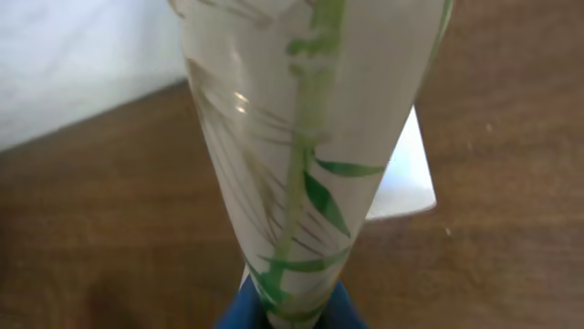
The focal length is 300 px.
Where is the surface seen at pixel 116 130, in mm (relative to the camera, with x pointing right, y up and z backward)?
(-192, 37, -326)

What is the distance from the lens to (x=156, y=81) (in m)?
0.293

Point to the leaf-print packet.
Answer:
[301, 137]

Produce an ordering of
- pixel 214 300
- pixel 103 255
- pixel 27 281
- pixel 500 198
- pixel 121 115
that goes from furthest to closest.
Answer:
pixel 27 281, pixel 121 115, pixel 103 255, pixel 214 300, pixel 500 198

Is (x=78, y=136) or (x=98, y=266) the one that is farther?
(x=78, y=136)

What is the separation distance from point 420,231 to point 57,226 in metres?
0.390

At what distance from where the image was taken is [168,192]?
0.872 feet

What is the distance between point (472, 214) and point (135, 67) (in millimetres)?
285

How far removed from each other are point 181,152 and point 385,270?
19.6 cm

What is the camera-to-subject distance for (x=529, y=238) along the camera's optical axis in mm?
141

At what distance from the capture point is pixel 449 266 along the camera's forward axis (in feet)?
0.506

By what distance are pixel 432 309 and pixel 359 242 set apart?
0.163 feet

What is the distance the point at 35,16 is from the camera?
20.5cm

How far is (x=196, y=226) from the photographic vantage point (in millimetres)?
242

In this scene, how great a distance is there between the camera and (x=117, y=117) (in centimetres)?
33.1

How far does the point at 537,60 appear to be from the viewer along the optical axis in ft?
0.507

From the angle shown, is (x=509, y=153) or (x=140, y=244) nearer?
(x=509, y=153)

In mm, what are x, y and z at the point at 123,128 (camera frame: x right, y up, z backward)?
(-180, 38, -320)
